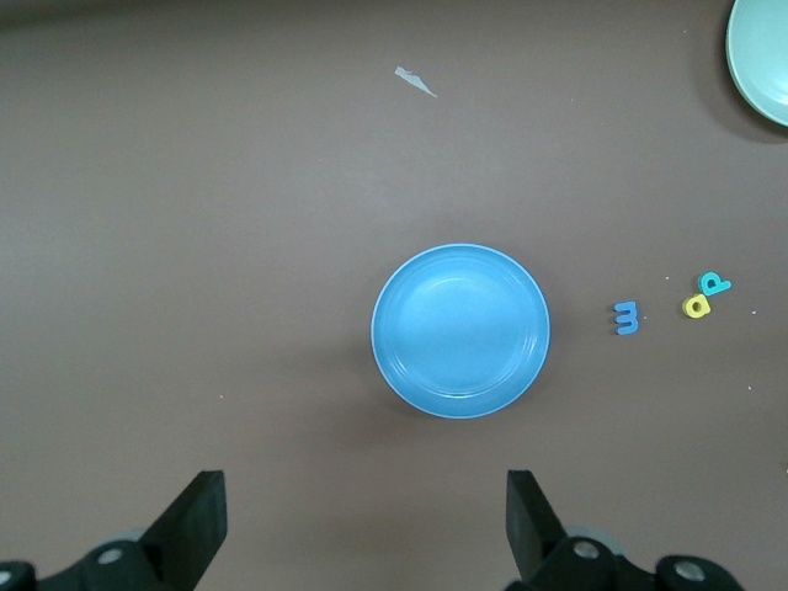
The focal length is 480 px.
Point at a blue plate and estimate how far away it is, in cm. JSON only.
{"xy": [461, 320], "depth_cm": 54.5}
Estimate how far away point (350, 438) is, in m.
0.572
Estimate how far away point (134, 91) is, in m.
0.537
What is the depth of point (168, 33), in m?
0.529
